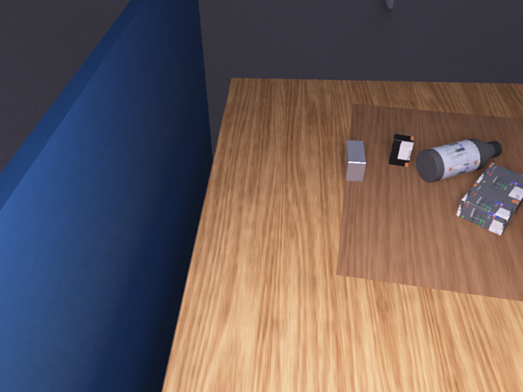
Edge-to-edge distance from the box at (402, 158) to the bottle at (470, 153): 12 mm
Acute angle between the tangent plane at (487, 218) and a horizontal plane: 90°
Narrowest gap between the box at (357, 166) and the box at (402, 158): 50 mm
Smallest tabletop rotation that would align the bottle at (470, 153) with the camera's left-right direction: 21°
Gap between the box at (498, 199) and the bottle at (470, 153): 8 mm
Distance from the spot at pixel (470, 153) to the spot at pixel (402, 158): 113 mm
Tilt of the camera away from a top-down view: 49°
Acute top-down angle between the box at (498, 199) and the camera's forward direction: 41°
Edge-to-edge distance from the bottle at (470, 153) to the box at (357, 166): 93 mm
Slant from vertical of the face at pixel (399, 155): 0°
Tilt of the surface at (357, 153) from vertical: 90°
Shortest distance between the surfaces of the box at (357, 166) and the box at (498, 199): 163 mm
